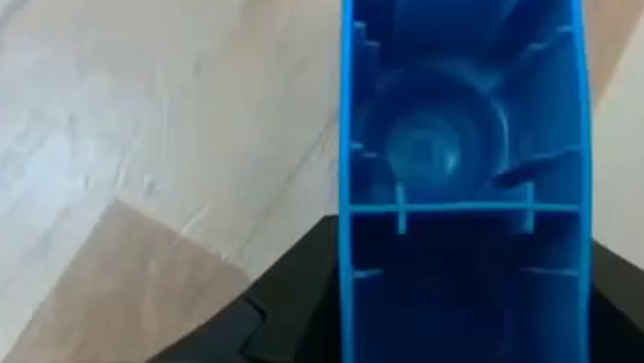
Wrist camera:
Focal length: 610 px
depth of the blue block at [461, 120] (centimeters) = 11.1
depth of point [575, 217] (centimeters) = 7.8
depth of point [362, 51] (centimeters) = 9.5
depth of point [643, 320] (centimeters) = 6.4
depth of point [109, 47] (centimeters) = 14.5
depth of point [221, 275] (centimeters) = 14.4
